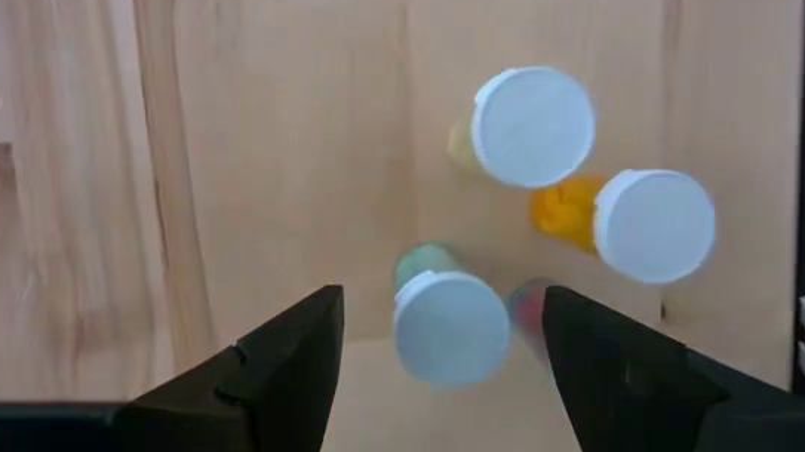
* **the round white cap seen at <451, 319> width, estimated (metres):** 0.03
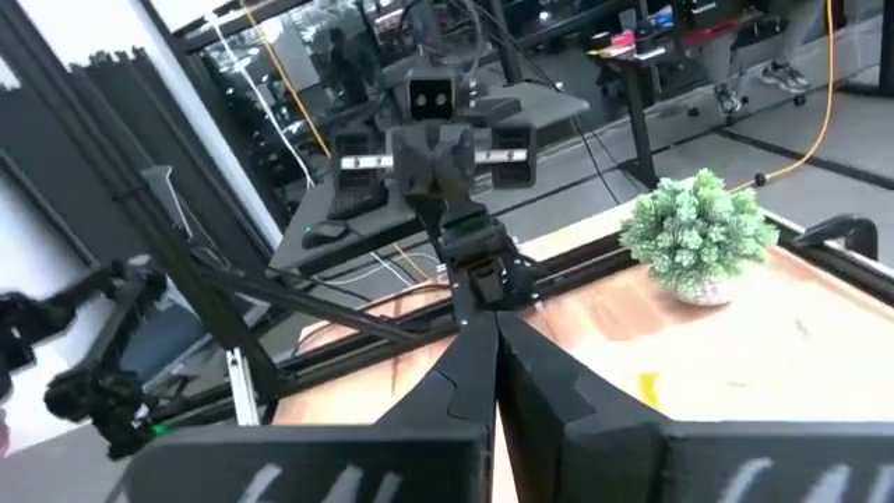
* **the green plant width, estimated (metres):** 0.13
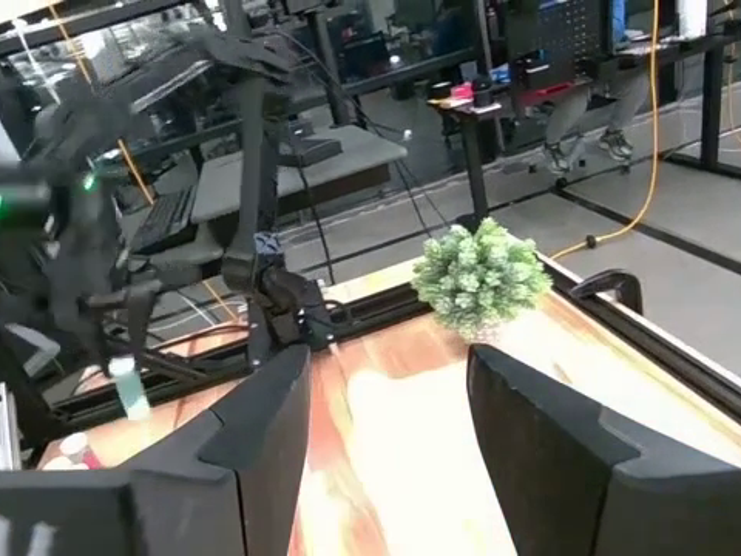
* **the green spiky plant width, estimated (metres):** 0.14
